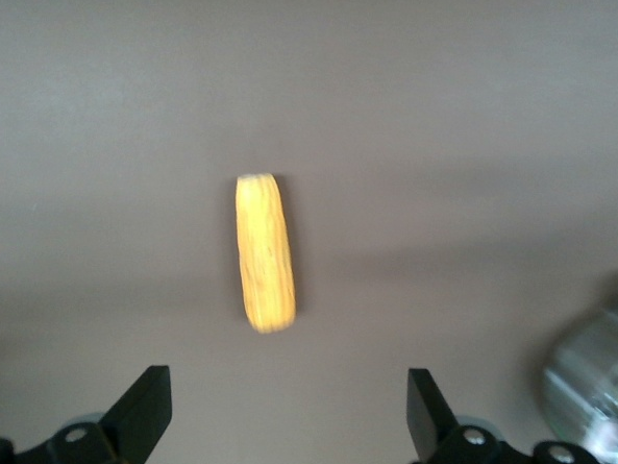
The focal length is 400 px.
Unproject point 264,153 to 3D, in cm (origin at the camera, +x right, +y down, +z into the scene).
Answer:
(-4.4, -7.7, 40.0)

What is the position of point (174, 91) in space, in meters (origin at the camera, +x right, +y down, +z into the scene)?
(-0.128, -0.134, 0.385)

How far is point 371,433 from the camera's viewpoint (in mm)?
485

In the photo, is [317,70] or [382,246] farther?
[382,246]

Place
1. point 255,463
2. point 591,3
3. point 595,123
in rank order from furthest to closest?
point 255,463
point 595,123
point 591,3

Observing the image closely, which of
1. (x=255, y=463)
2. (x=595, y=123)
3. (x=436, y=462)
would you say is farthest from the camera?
(x=255, y=463)

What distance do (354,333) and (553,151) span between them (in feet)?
0.924

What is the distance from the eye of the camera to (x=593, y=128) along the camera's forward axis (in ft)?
1.292

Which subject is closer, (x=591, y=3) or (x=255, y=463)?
(x=591, y=3)

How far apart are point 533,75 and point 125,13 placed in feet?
1.270

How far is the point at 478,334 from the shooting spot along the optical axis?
0.452 meters

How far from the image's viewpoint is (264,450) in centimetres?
49.0

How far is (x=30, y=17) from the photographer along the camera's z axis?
0.369m

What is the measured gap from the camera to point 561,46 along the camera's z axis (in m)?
0.374

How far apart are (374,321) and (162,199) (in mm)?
261

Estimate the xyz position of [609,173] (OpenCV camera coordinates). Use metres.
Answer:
(0.311, -0.061, 0.405)

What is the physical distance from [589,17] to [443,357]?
14.71 inches

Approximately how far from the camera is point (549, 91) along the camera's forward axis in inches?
15.15

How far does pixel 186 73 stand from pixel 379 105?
18.7cm

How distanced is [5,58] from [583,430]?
67.3 cm

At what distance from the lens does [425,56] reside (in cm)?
37.7

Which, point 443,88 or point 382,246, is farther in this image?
point 382,246

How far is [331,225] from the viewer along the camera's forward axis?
1.375ft
